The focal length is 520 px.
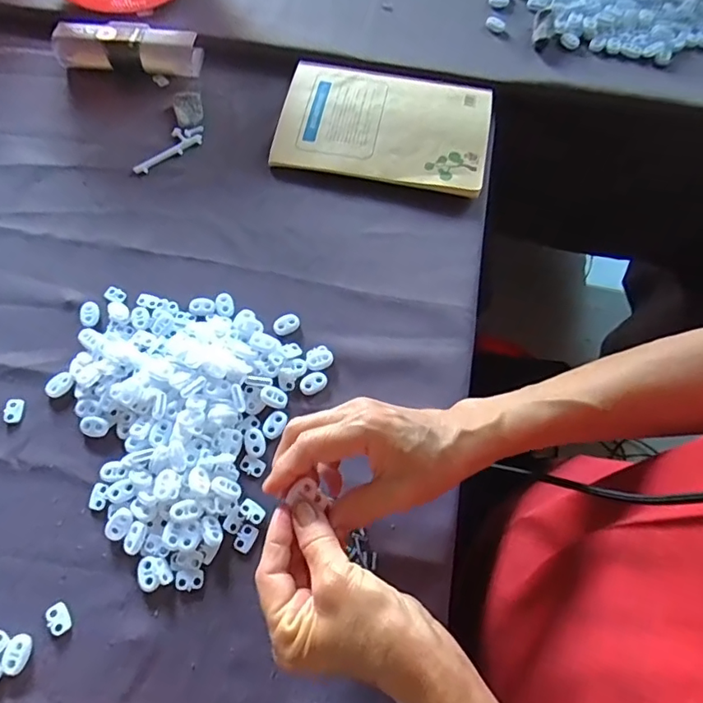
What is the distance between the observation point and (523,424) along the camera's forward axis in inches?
13.42

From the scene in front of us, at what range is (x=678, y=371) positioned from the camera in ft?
1.132

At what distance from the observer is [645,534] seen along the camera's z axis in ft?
0.995

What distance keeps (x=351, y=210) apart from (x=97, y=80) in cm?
33.2

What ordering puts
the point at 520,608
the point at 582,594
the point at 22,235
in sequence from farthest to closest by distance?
the point at 22,235
the point at 520,608
the point at 582,594

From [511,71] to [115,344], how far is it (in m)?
0.510

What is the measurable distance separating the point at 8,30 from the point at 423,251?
565 mm

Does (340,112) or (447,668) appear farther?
(340,112)

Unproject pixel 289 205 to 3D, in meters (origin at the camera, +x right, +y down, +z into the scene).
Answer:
(-0.060, -0.141, 0.501)

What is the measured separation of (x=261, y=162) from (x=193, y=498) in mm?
331

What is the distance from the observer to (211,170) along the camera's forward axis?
0.516 metres

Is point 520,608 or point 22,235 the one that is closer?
point 520,608

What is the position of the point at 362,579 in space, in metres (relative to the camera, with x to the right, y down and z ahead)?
(0.005, 0.120, 0.281)

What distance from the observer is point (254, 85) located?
56.9 cm

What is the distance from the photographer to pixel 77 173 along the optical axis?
513 mm

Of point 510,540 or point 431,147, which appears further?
point 431,147

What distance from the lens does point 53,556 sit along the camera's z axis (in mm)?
368

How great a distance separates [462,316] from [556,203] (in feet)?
1.025

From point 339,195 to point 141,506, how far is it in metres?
0.326

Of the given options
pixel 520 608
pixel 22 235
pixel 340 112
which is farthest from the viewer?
pixel 340 112

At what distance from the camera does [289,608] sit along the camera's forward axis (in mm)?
284

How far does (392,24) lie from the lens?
0.603 m

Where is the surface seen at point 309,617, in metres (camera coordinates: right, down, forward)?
(-0.023, 0.140, 0.281)
